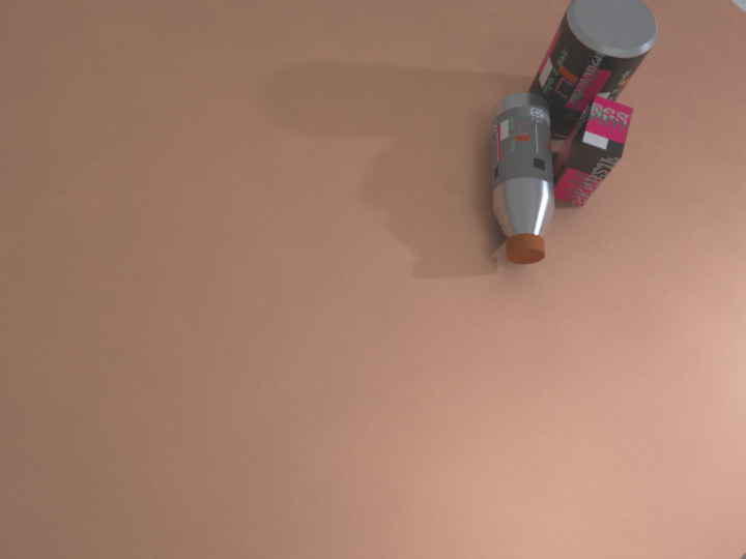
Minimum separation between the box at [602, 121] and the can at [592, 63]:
14 mm
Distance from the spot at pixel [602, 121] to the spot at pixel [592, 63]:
47 mm
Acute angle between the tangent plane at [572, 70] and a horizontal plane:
90 deg
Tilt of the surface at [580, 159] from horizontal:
90 deg
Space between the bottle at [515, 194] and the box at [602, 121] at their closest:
5 mm
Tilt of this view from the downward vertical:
24 deg
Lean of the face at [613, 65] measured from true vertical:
0 deg
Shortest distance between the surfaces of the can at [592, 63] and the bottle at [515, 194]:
3 mm
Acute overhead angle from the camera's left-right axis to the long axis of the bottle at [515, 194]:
86 deg
